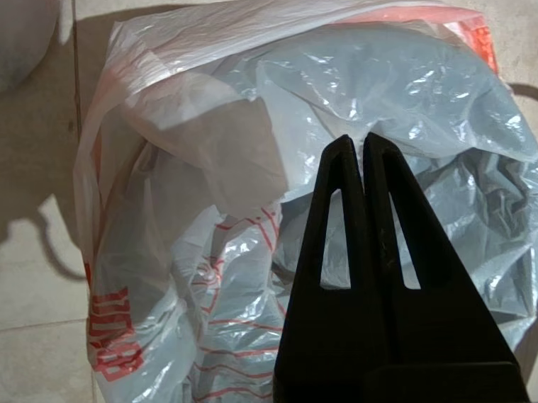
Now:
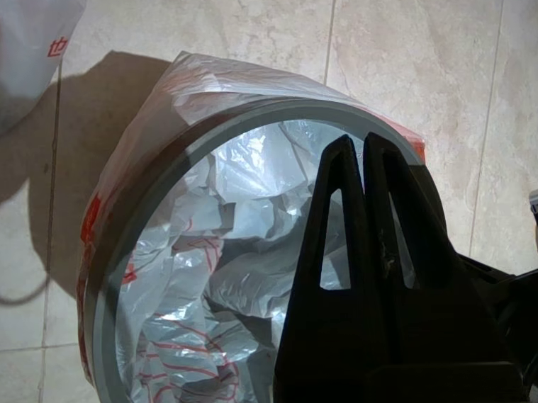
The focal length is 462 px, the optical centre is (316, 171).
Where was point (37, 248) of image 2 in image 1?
[66, 216]
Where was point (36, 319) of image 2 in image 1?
[78, 291]
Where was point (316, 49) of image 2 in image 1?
out of view
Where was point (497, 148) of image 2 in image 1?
out of view
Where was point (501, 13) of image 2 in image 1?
out of view
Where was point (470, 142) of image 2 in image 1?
out of view
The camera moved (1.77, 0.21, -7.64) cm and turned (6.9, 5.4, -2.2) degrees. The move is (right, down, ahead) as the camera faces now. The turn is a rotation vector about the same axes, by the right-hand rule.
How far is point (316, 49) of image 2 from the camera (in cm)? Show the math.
Same point in image 1: out of view, so can't triangulate
Depth by eye ≈ 58.8 cm
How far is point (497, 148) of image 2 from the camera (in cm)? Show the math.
Same point in image 1: out of view, so can't triangulate
Depth by eye ≈ 74.8 cm
